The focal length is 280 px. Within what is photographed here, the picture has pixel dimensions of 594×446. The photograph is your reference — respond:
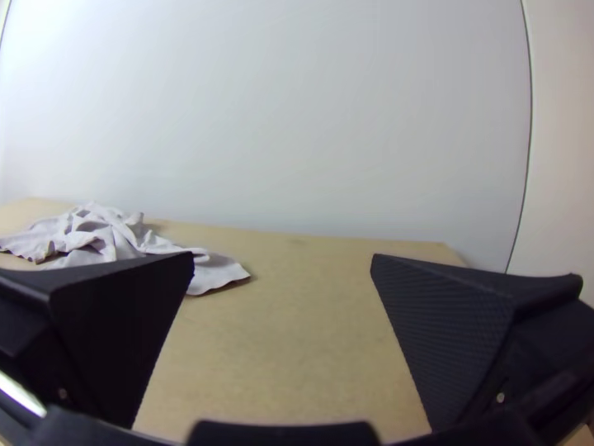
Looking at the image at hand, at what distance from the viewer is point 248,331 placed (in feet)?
0.948

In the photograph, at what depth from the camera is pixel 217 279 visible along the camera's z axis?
369 mm

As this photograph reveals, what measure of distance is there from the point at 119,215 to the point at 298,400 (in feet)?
1.634

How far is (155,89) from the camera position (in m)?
0.536

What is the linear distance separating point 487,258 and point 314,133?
54.5 centimetres

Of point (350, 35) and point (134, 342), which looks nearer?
point (134, 342)

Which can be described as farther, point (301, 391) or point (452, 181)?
point (452, 181)

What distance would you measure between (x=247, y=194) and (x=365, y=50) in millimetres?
397

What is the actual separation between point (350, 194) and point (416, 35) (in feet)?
1.258

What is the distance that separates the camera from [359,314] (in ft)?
1.080

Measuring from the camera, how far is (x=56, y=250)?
36.0cm

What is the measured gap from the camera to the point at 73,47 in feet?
1.629

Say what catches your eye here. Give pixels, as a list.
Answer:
- t-shirt (106,235)

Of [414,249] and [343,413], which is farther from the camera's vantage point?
[414,249]

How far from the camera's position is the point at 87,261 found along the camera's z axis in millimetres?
348

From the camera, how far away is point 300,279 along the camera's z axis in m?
0.404

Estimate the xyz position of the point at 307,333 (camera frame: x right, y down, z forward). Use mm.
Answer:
(12, 120, 293)

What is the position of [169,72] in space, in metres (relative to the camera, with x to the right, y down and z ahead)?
(-0.286, -0.332, 0.523)
